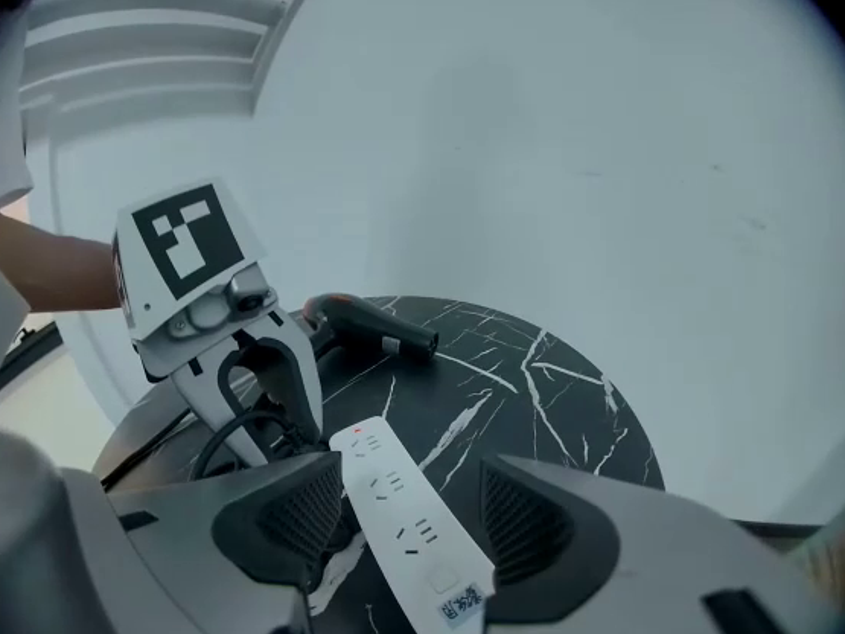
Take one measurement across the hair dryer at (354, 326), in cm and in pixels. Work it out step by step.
Actual size ~ 17.1 cm
Edge pixels: (312, 326), (425, 328)
Apparent size = sqrt((425 - 312)**2 + (328 - 326)**2) = 113 px
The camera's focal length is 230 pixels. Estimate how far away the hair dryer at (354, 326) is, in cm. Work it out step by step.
Depth = focal length * actual size / apparent size = 230 * 17.1 / 113 = 34.8 cm
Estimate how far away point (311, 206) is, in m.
0.702
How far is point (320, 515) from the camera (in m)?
0.067
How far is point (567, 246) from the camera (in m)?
0.404
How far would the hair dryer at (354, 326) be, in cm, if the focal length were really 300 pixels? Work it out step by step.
Depth = focal length * actual size / apparent size = 300 * 17.1 / 113 = 45.4 cm
